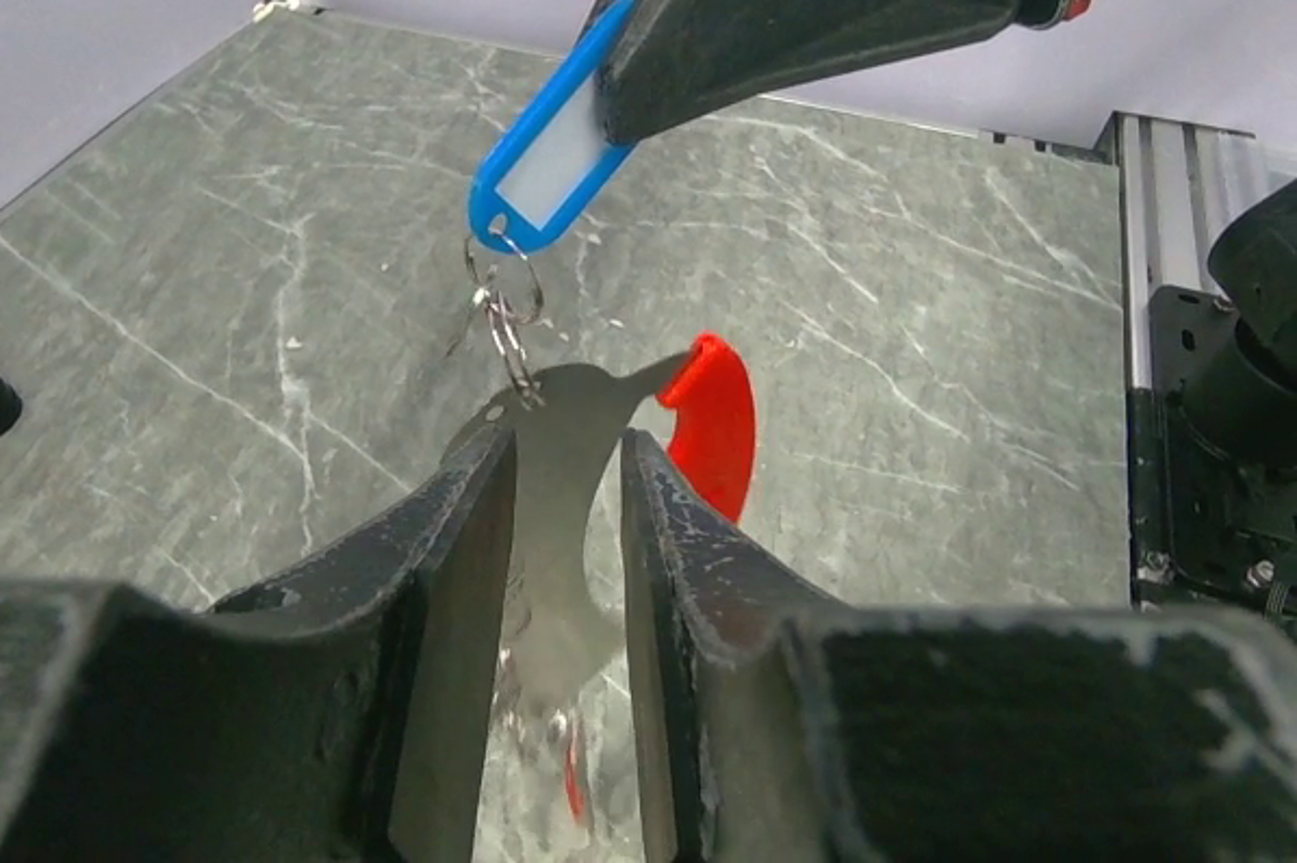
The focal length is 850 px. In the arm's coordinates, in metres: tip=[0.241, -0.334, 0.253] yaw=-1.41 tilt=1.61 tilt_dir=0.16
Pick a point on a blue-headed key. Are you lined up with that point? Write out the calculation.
Blue-headed key: at (547, 168)
Spot straight below the gripper: (622, 818)
Offset right in the image ≈ -0.008 m
Offset up in the image ≈ 0.023 m
Image right, in the arm's axes = (cos(yaw), sin(yaw)) = (cos(-1.41), sin(-1.41)) = (0.160, -0.987)
Image up, in the arm's axes = (-sin(yaw), cos(yaw)) = (0.987, 0.160)
Move = offset right * image right + offset up * image up = -0.008 * (0.160, -0.987) + 0.023 * (0.987, 0.160) = (0.021, 0.012) m
Target = tip + move = (0.241, -0.334) + (0.021, 0.012) = (0.262, -0.322) m
Distance to move = sqrt(0.021^2 + 0.012^2) = 0.024 m
Lined up (within 0.02 m)? 0.024 >= 0.02, so no
